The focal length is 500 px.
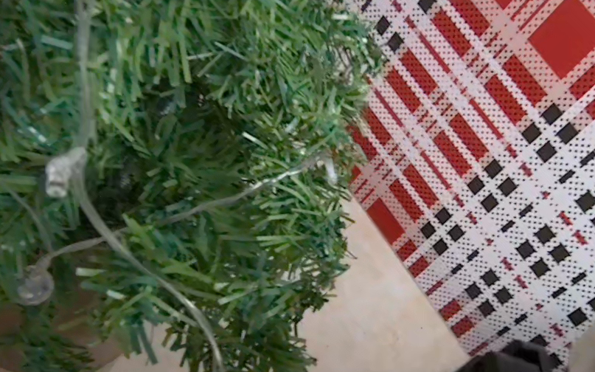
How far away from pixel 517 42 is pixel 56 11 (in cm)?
58.0

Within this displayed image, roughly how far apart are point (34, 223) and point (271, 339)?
0.112 metres

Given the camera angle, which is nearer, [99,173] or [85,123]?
[85,123]

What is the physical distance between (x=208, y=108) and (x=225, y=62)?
0.110ft

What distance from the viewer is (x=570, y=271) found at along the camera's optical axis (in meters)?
0.607

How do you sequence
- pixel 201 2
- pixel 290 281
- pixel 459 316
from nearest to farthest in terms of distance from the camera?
pixel 201 2
pixel 290 281
pixel 459 316

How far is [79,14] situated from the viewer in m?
0.186

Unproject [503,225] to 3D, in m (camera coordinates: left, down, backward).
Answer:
(-0.292, 0.052, -0.659)

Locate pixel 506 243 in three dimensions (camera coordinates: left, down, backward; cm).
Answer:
(-29.7, 7.6, -66.0)

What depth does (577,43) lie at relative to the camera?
0.578 m

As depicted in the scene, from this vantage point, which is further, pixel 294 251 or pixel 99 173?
pixel 99 173

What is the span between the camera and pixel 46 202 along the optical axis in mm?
237

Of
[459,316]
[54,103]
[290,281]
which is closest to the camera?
[54,103]

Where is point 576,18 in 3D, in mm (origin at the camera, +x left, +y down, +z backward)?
(-341, -191, -577)

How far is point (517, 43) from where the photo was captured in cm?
62.4

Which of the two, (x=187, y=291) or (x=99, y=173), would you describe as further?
(x=99, y=173)

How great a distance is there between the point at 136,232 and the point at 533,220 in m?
0.572

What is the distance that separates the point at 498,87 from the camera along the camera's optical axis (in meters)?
0.645

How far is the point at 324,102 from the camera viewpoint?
0.238 meters

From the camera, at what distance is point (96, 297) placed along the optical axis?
0.189 metres

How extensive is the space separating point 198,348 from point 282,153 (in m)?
0.091

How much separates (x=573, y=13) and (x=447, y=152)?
22.8 cm

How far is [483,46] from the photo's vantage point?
65.2cm
